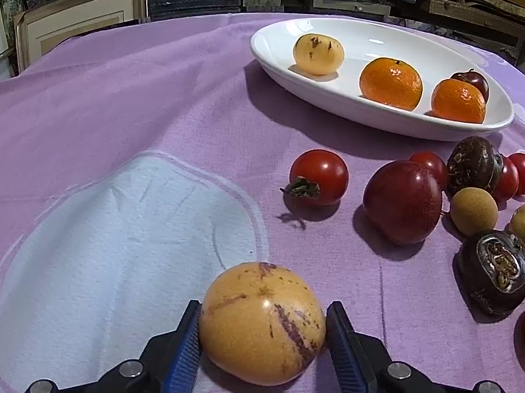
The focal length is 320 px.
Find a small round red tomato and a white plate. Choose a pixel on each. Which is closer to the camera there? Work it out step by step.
Small round red tomato: pixel (318, 175), depth: about 15.1 cm
White plate: pixel (367, 40), depth: about 32.3 cm
Depths: 15.1 < 32.3
Closer to the camera: small round red tomato
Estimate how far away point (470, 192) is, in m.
0.145
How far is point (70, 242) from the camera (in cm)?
14.4
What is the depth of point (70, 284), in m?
0.130
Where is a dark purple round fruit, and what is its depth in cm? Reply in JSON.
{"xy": [401, 198], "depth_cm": 13.2}
